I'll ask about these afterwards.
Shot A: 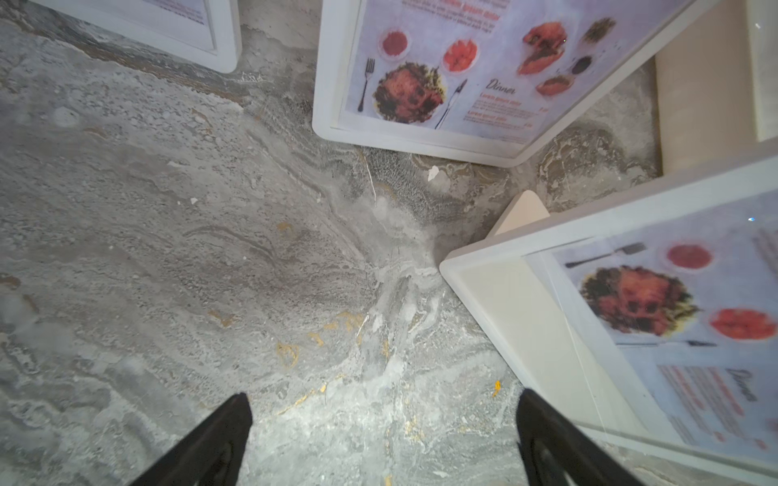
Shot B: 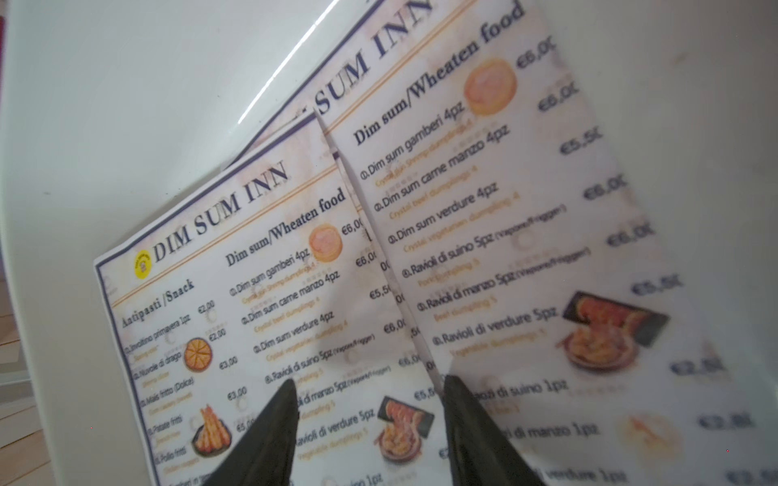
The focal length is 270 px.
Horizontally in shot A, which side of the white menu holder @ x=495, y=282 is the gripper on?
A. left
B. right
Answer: A
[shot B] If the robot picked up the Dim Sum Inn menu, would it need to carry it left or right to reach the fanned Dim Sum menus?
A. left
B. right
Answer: B
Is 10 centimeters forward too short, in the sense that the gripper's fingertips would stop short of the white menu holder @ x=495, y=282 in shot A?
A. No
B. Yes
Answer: A
